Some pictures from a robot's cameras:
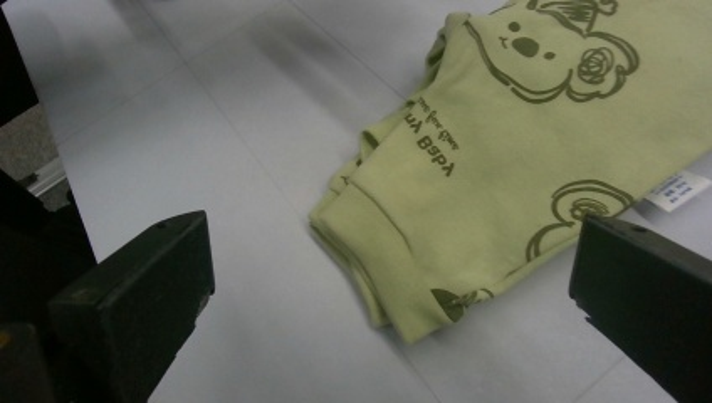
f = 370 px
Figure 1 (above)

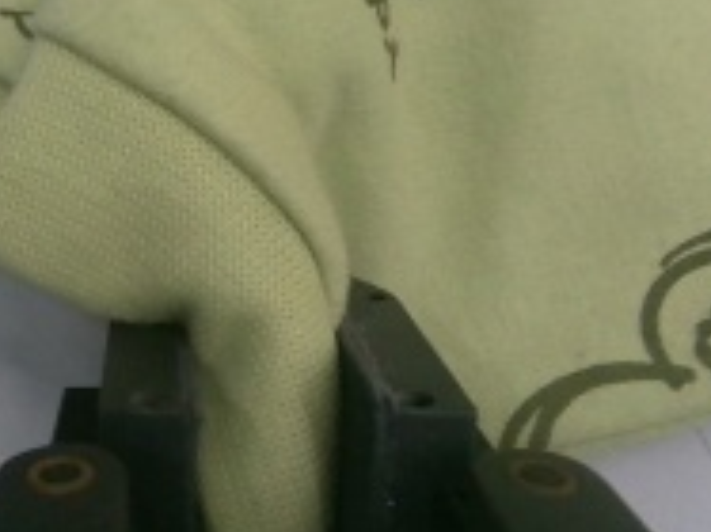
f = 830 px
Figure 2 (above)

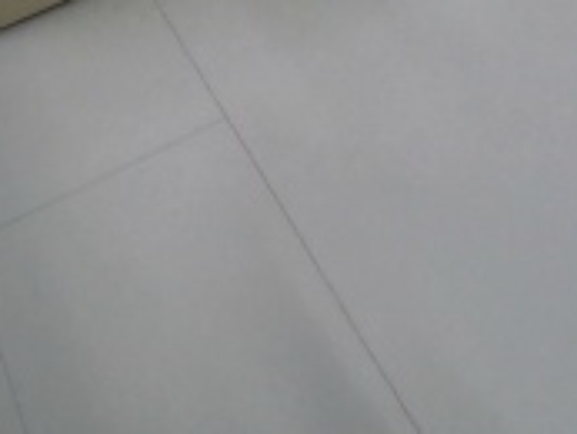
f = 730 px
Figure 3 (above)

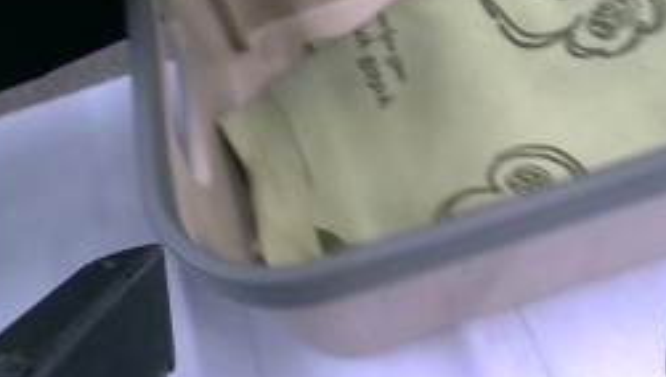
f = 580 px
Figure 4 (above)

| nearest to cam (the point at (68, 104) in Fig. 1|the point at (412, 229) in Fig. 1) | The point at (412, 229) in Fig. 1. |
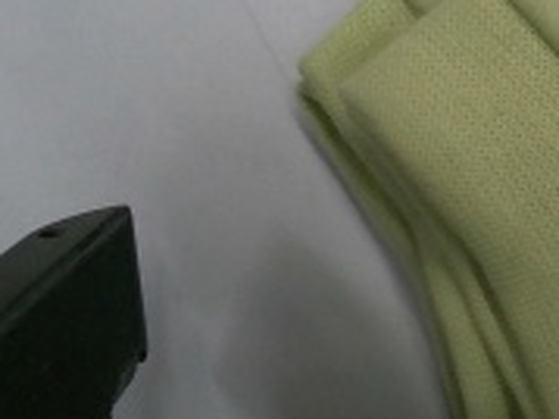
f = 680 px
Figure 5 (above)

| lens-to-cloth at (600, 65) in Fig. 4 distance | 20 centimetres. |
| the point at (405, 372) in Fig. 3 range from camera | 20 centimetres. |
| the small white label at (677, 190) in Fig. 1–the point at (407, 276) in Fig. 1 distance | 13 centimetres. |
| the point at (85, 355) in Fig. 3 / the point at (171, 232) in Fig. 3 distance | 4 centimetres. |
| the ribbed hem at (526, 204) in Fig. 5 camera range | 7 centimetres. |
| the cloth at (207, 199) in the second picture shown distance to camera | 7 centimetres. |
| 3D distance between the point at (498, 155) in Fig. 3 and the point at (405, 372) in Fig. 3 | 7 centimetres. |
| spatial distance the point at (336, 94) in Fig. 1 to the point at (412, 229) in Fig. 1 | 12 centimetres. |
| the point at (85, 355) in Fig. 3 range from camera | 20 centimetres. |
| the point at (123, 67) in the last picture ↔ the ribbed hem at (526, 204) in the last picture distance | 8 centimetres. |
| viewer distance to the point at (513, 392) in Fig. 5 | 8 centimetres. |
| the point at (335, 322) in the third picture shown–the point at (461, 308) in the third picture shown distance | 3 centimetres. |
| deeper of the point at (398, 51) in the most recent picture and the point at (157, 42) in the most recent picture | The point at (157, 42) in the most recent picture. |
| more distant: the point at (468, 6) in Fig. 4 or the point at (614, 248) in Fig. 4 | The point at (468, 6) in Fig. 4. |
